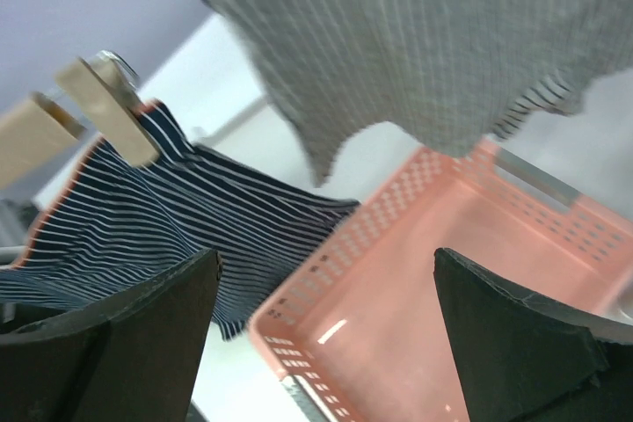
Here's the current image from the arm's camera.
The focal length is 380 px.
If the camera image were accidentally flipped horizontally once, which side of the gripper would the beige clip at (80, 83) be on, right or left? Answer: right
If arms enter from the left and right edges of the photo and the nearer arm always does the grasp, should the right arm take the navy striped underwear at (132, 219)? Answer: no
